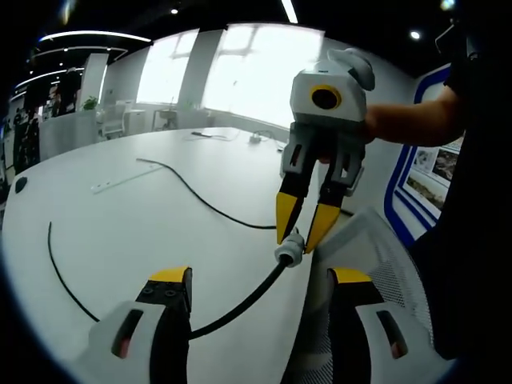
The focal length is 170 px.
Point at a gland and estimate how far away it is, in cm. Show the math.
Position in the image: (288, 250)
Endpoints: (283, 241), (302, 258)
Apparent span = sqrt((302 - 283)**2 + (258 - 241)**2) = 25 px
Actual span ~ 2.1 cm
Distance = focal length * actual span / apparent span = 170 * 2.1 / 25 = 14.3 cm
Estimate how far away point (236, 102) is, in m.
2.525
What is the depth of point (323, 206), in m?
0.146
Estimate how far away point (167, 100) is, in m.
2.966
